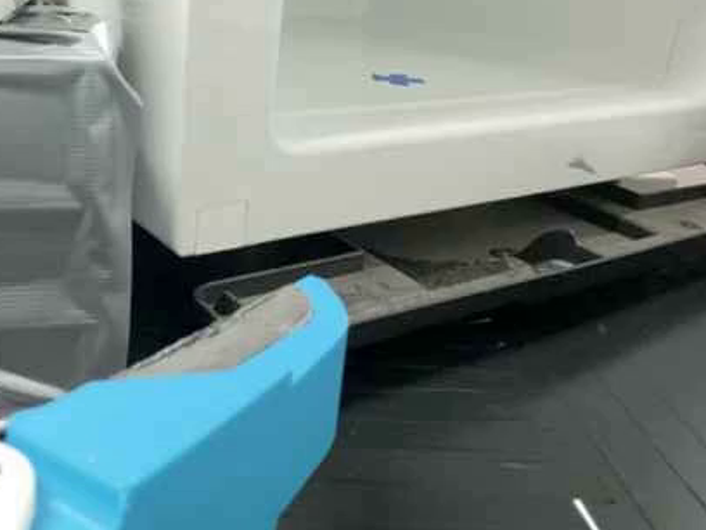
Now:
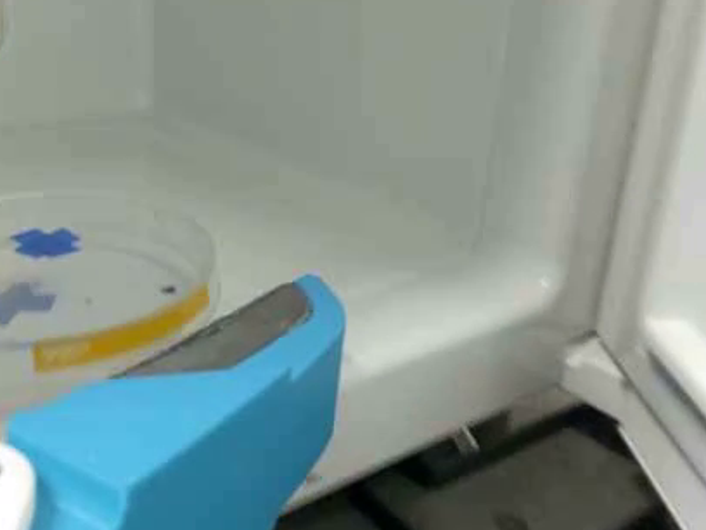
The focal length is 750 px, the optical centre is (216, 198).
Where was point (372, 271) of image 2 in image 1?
[590, 87]
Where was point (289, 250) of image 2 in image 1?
[526, 77]
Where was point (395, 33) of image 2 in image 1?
out of view
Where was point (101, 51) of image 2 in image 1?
out of view
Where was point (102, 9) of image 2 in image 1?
out of view
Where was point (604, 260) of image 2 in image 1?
out of view
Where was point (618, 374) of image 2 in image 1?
out of view
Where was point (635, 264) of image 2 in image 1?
out of view
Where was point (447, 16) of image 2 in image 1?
out of view
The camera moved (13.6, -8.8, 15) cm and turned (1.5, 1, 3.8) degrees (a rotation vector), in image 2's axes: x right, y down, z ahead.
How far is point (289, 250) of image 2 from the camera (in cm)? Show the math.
In image 1: (526, 77)
Lens distortion: small
With the camera's turn undone = (526, 77) rotated by (-1.5, -1, -3.8) degrees = (502, 78)
Disparity in x = 502 - 289 = 213 px
Pixels from centre = 502 - 216 = 286 px
Depth = (focal length · move right - pixels from centre · move ahead) / disparity = (750 · 13.6 - 286 · 15) / 213 = (10200 - 4290) / 213 = 5910 / 213 = 27.7 cm
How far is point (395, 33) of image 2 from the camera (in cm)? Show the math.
In image 1: out of view, so can't triangulate
Estimated depth ≈ 28.3 cm
